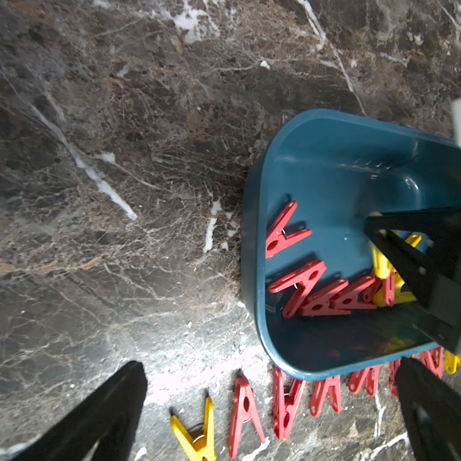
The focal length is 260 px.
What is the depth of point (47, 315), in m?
0.16
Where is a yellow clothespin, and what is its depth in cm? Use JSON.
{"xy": [203, 442], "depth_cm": 19.4}
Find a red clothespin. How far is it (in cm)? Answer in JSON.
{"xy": [278, 242], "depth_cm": 21.1}
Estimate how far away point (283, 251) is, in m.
0.23
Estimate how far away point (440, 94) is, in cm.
32.0
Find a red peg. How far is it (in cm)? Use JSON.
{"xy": [332, 386], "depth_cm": 24.8}
